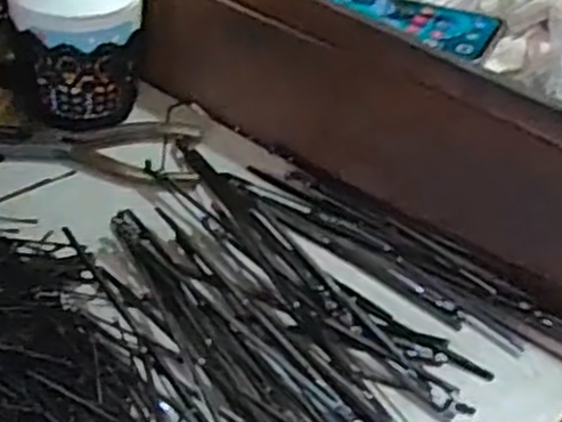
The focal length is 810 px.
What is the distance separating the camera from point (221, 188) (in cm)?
55.1

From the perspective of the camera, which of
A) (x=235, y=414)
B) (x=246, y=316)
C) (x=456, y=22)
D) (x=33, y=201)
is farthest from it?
(x=456, y=22)

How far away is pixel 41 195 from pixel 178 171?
3.80 inches

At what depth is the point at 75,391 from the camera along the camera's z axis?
42.0 cm

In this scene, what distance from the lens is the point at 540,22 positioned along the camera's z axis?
0.67 meters

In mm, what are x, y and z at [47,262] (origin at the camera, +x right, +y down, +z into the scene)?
(-145, 32, 491)

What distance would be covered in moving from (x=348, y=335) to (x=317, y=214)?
0.360 ft

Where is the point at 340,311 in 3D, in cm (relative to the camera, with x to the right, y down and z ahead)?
(3.4, 5.9, 48.2)

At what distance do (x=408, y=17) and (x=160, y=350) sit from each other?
0.39 metres

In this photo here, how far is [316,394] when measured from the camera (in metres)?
0.44

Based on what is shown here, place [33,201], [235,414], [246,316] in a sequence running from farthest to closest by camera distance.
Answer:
1. [33,201]
2. [246,316]
3. [235,414]

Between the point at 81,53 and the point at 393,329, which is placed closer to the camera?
the point at 393,329

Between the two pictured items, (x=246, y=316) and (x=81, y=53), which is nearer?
(x=246, y=316)

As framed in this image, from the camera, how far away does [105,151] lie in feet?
1.89

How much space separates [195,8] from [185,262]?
0.678 ft

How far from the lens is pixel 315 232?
0.54 meters

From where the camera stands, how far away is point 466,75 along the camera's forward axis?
0.51 metres

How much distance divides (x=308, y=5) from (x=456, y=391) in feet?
0.89

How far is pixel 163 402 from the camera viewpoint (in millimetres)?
424

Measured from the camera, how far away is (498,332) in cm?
49.8

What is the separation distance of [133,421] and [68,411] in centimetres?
3.4

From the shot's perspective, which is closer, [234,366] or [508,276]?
[234,366]

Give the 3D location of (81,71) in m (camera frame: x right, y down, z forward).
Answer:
(-0.142, -0.100, 0.568)
